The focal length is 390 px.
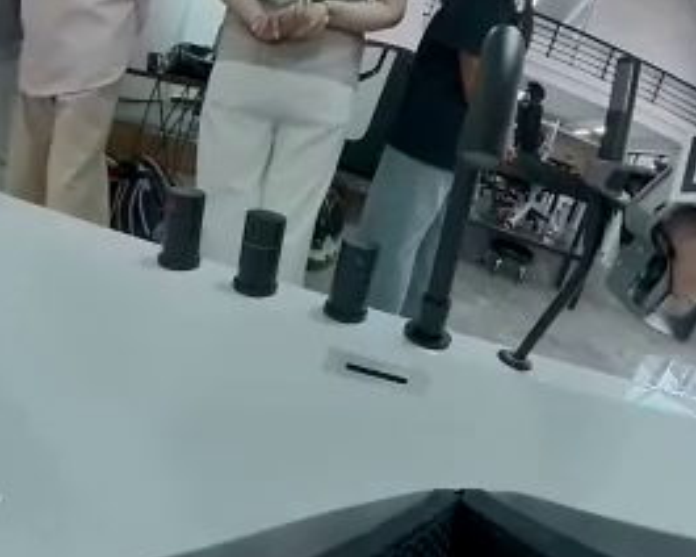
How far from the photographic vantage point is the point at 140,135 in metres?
2.907

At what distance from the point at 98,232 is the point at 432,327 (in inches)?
16.39

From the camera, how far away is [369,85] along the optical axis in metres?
2.882

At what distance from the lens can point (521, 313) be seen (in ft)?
6.828

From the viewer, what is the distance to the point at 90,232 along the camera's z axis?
0.475 meters

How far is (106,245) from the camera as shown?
456 millimetres

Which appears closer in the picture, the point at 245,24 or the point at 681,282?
the point at 681,282

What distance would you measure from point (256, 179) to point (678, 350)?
9.331 ft

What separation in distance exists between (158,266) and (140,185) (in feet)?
4.035

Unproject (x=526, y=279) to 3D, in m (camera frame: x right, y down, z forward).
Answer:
(1.268, -0.002, 2.641)

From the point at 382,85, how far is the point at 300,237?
228.4 centimetres

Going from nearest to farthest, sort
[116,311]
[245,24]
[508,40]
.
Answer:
1. [508,40]
2. [116,311]
3. [245,24]

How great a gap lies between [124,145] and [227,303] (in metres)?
3.122

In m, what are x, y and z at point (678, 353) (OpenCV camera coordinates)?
(2.230, 0.502, 2.063)

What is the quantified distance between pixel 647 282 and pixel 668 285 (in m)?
0.016

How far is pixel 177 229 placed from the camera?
42.8 centimetres

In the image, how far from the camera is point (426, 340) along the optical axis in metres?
0.401

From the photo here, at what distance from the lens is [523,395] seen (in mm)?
366

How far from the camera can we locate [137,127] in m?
2.886

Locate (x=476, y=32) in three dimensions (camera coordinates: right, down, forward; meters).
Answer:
(0.273, -0.587, 0.824)

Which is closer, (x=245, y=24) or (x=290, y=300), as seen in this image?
(x=290, y=300)

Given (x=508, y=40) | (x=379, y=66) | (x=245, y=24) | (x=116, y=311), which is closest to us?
(x=508, y=40)

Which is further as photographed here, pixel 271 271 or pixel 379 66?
pixel 379 66
